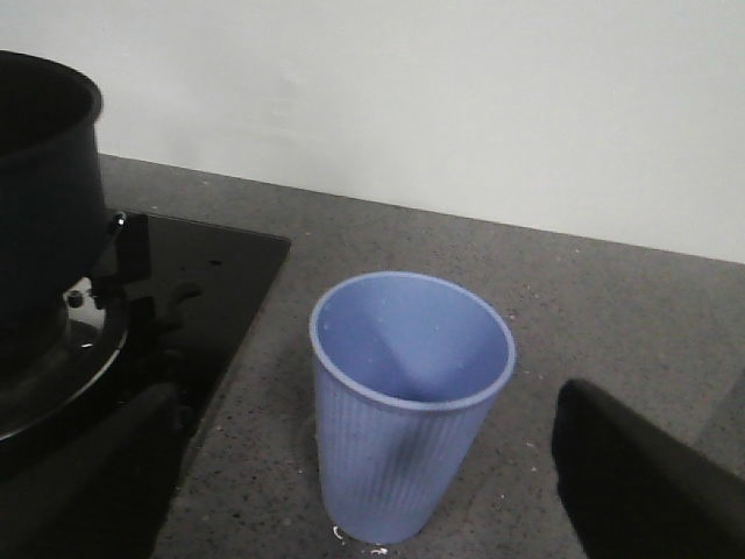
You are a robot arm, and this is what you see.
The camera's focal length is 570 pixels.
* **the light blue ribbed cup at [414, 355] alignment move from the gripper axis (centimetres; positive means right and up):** [+1.8, -6.5]
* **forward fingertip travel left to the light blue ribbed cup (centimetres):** 14.3
